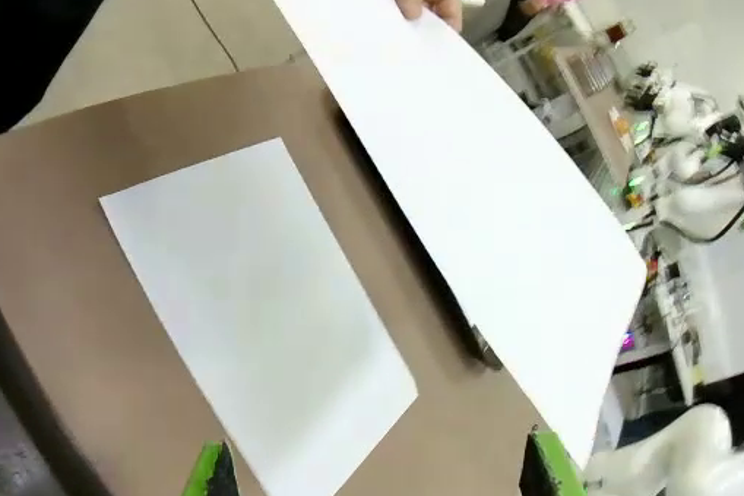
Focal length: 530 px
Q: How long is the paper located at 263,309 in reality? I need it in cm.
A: 30 cm
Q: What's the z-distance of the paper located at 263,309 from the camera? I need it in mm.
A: 433 mm
